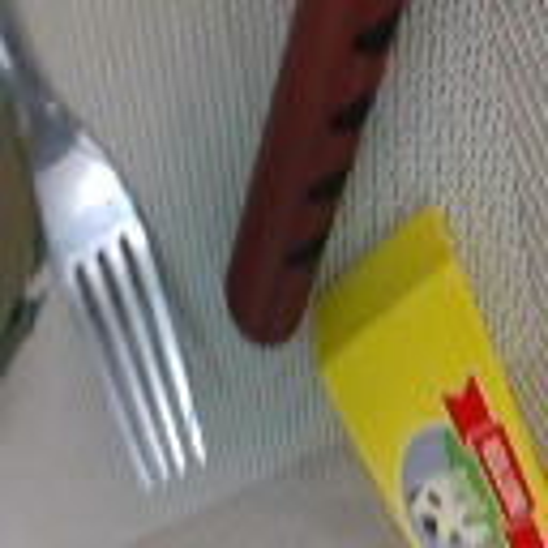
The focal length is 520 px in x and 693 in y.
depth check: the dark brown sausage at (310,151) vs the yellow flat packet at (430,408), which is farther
The yellow flat packet

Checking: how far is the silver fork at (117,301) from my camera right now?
136 mm

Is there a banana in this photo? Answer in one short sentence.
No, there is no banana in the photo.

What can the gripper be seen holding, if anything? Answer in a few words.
Nothing that can be seen

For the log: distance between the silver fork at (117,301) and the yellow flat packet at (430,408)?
80 mm

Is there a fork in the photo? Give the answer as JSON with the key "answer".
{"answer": "yes"}

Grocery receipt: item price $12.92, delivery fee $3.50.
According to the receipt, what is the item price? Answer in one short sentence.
The item price is $12.92.

